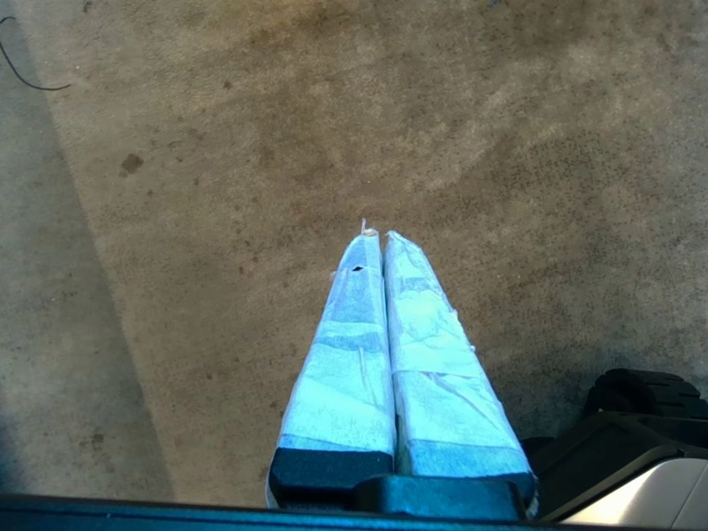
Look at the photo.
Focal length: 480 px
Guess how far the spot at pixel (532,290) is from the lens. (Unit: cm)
Somewhere near 56.2 centimeters.
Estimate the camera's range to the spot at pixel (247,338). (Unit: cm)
Roughly 55.2 centimeters.
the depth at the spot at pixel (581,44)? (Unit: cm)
Somewhere near 54.0 centimeters.
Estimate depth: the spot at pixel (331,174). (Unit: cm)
It's about 54.0 centimeters away.
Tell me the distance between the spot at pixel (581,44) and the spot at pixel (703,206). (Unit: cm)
It comes to 23.3 centimeters.
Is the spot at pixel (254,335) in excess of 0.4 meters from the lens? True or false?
true
